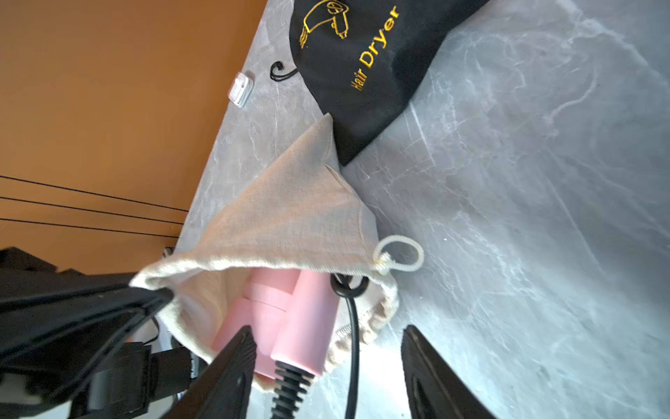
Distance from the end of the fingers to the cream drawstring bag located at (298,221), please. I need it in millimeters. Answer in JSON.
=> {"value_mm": 81}
